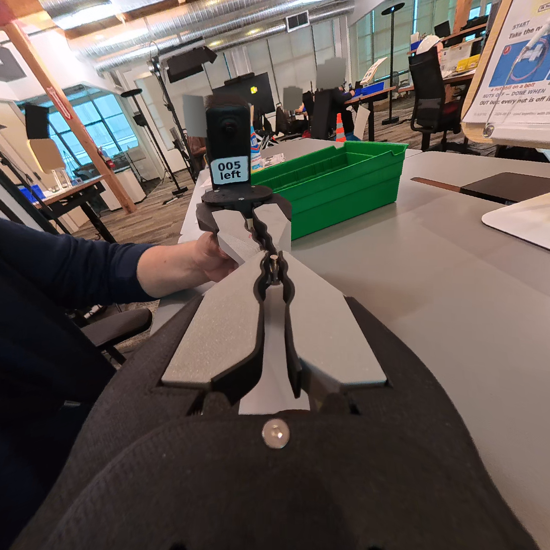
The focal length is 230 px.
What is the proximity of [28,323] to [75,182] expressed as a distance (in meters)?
2.61

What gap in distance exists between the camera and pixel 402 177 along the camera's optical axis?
0.57 metres

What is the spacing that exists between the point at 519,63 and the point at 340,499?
0.42m

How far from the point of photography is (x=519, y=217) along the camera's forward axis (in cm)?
32.7

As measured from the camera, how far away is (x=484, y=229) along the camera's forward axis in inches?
13.08

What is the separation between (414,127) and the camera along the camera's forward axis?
2.59 m

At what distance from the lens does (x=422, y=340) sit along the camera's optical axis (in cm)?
22.4

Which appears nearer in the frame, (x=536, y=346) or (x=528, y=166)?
(x=536, y=346)

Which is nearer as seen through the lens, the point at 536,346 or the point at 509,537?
the point at 509,537

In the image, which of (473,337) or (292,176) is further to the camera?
(292,176)

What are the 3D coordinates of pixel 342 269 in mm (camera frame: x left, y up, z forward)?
(-100, 9, 343)

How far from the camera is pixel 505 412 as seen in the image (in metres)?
0.17

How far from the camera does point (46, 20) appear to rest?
133.04 inches

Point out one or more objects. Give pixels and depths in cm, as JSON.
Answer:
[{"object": "bolt", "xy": [274, 269], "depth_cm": 13.7}]

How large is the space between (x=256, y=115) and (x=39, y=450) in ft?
19.04

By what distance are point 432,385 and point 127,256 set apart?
0.44 meters

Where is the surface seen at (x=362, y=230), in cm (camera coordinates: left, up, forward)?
(-15.8, 8.0, 41.7)

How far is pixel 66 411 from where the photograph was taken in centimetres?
26.9
